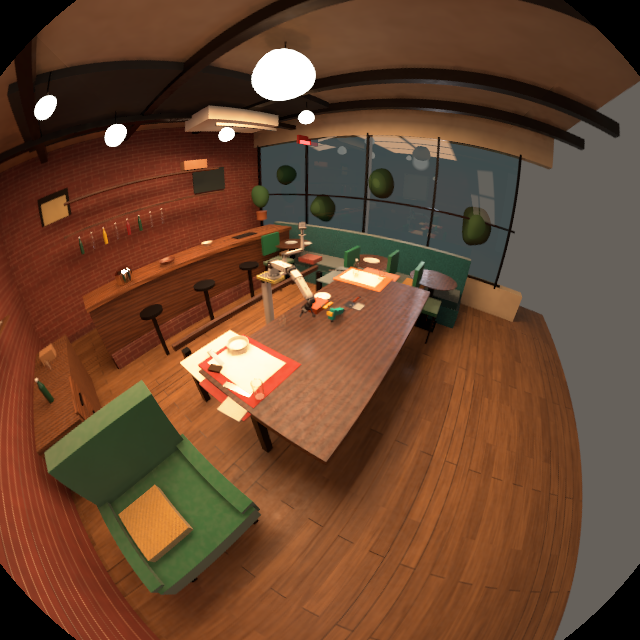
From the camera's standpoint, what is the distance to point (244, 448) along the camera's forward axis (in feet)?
6.116

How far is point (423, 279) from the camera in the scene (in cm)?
314.3

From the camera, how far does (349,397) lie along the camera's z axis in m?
1.440

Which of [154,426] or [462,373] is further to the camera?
[462,373]

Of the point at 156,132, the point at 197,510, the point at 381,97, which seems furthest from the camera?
the point at 156,132

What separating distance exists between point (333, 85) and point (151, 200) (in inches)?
152.51

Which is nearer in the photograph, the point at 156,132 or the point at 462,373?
the point at 462,373

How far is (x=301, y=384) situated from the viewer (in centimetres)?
152.9

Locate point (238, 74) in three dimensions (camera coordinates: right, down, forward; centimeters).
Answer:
(-93.0, -280.1, 162.7)

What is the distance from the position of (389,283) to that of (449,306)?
4.053ft

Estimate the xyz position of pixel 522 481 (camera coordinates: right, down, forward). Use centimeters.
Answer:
(189.9, 151.5, 133.5)

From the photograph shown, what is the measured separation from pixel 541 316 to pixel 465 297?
2232mm

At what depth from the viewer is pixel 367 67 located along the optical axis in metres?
1.625

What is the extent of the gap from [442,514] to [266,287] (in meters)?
2.698

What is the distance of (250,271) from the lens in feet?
12.164

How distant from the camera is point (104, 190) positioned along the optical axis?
225.8cm

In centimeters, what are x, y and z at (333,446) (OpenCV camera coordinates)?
(7.1, 66.5, 115.4)

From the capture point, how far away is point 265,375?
5.149ft

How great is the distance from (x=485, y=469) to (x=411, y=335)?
2101 mm

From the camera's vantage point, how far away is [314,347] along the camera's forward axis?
1847 mm

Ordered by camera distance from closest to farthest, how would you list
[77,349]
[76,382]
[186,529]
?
[186,529], [76,382], [77,349]

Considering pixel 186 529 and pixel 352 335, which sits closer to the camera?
pixel 186 529

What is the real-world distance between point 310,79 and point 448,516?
3.716 m
